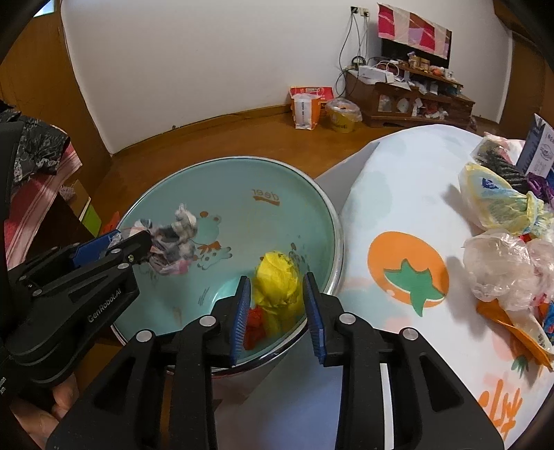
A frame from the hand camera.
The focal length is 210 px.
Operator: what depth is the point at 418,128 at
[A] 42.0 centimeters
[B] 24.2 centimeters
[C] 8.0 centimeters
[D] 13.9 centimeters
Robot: [B]
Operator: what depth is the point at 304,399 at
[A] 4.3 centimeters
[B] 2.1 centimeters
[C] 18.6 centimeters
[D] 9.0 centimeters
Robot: [D]
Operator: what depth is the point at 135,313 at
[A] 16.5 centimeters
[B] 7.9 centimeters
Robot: [A]
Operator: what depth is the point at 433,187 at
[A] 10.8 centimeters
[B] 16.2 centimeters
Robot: [B]
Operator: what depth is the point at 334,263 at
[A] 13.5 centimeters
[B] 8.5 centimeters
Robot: [A]
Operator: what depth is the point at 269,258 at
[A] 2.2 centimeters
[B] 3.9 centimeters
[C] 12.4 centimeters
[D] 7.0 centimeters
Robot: [C]
